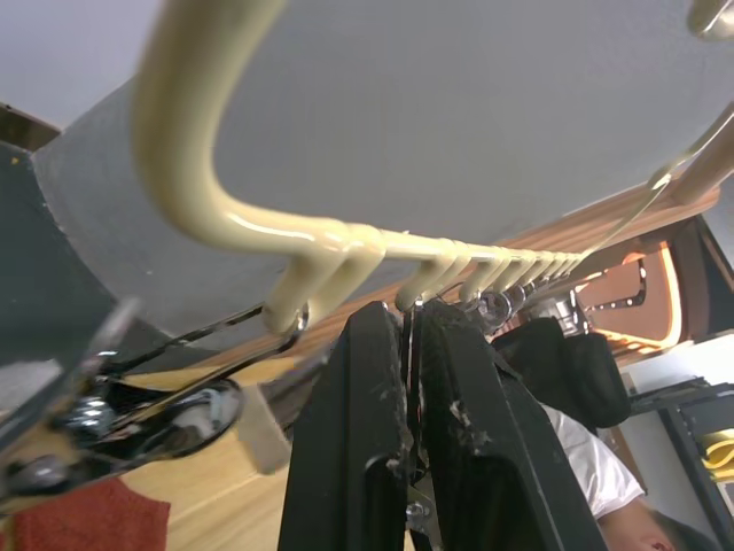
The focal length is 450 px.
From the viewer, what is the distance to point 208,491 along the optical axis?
340mm

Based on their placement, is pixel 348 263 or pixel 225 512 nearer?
pixel 348 263

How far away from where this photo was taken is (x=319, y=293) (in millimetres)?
85

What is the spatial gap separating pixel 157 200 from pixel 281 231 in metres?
0.02

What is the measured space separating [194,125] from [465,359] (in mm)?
58

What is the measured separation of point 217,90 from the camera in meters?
0.06

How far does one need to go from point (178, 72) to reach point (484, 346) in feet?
0.20

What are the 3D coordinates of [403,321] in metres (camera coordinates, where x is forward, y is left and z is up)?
(0.088, -0.008, -0.009)

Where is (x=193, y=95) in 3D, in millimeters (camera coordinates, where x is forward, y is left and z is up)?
(63, 23, 25)

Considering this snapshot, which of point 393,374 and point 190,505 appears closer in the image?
point 393,374

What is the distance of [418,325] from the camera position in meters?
0.08

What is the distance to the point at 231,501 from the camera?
35.3 cm

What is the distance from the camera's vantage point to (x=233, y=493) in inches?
14.17

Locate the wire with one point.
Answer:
(194, 103)

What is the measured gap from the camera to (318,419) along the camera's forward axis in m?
0.07

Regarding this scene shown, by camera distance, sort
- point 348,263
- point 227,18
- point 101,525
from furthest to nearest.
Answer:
point 101,525
point 348,263
point 227,18

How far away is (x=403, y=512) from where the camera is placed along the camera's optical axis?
0.06 m
